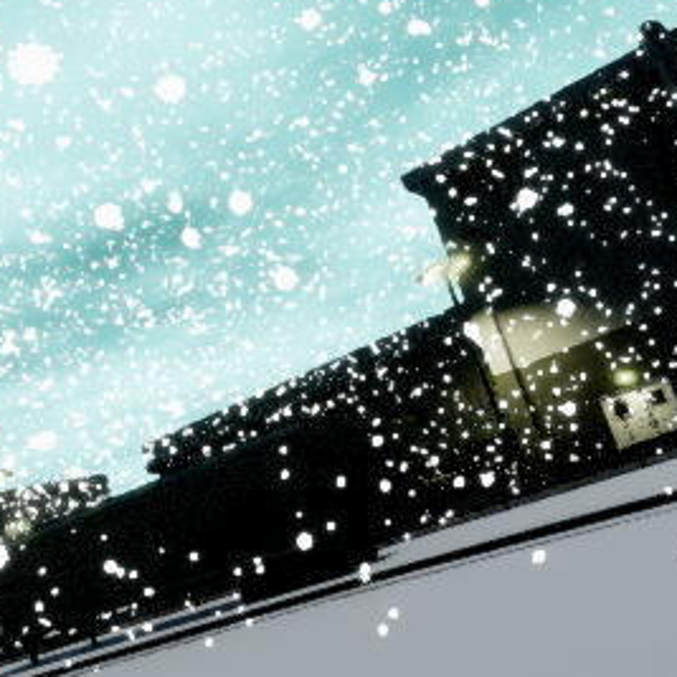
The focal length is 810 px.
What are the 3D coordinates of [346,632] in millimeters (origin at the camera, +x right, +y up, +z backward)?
(114, -4216, -11876)

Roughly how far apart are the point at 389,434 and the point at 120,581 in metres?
12.7

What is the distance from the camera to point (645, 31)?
3318 cm

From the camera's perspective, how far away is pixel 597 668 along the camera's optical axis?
5869 mm

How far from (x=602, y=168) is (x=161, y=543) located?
25.2 metres

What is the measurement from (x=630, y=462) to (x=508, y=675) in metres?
18.2

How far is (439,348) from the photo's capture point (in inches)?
1912

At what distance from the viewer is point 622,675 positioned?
550 centimetres

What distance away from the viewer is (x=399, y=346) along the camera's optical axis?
5130cm

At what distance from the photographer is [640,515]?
1307cm

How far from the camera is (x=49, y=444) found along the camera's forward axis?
5635 millimetres

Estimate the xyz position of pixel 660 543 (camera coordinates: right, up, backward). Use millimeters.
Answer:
(4003, -2533, -10146)

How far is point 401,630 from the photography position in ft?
34.3

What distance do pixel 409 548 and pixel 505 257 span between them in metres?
20.6

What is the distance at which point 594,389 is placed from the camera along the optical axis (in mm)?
35807

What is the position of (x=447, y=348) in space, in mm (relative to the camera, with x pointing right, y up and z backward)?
(6533, -524, -48523)

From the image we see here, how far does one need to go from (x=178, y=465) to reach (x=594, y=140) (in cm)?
3831

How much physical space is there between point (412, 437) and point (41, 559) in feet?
48.8
